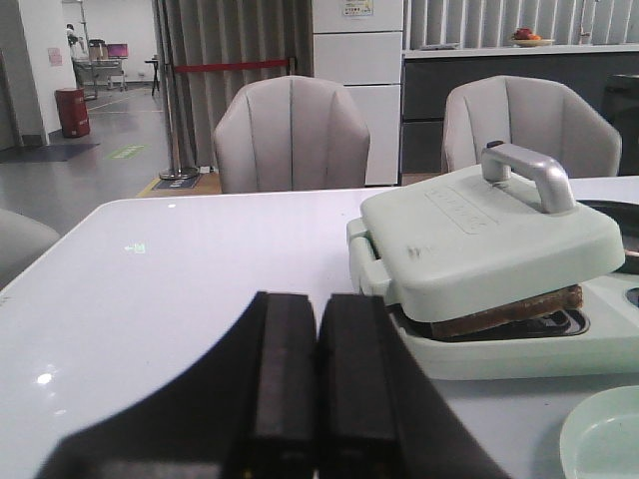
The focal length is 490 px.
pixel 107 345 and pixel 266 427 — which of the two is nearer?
pixel 266 427

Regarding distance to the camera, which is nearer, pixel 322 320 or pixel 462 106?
pixel 322 320

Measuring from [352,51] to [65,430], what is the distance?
308.5cm

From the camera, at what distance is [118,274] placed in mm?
615

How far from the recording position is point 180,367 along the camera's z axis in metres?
0.433

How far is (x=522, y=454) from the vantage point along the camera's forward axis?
1.094 ft

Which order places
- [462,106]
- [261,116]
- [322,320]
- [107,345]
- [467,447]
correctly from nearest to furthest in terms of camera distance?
[467,447] → [322,320] → [107,345] → [462,106] → [261,116]

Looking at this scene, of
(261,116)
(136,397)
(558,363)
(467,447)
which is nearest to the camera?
(467,447)

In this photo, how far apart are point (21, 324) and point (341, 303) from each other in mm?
514

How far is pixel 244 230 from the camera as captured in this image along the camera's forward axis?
2.459ft

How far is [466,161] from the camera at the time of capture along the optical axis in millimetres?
1317

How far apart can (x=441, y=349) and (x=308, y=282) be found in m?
0.246

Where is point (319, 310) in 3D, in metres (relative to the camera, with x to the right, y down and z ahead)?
(0.000, 0.099, 0.518)

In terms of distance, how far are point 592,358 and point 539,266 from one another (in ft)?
0.285

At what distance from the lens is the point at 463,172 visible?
53.7 centimetres

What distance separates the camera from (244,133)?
5.085 feet

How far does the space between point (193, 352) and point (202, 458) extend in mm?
417

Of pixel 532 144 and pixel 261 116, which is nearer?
pixel 532 144

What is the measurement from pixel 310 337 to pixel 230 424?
0.031m

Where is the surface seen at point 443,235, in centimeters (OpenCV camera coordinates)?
(10.3, 1.5, 40.9)

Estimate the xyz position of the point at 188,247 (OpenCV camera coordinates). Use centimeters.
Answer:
(-18.6, 4.3, 68.8)

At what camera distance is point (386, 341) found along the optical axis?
96 millimetres

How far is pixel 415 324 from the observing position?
378 mm
